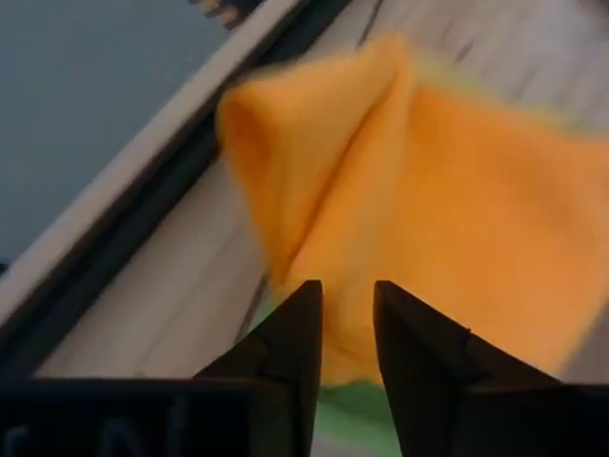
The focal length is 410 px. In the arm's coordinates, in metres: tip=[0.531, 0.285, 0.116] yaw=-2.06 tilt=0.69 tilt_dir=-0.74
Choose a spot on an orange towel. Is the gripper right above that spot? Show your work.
Orange towel: at (420, 189)
Going straight down, the gripper lands at: (334, 315)
Offset right in the image ≈ 0.046 m
Offset up in the image ≈ 0.058 m
Image right, in the arm's axes = (cos(yaw), sin(yaw)) = (cos(-2.06), sin(-2.06)) = (-0.470, -0.883)
Image up, in the arm's axes = (-sin(yaw), cos(yaw)) = (0.883, -0.470)
Move = offset right * image right + offset up * image up = 0.046 * (-0.470, -0.883) + 0.058 * (0.883, -0.470) = (0.030, -0.068) m
Target = tip + move = (0.531, 0.285) + (0.030, -0.068) = (0.561, 0.217) m
Length of the move = sqrt(0.030^2 + (-0.068)^2) = 0.074 m
Lined up (within 0.02 m)? 0.074 >= 0.02, so no
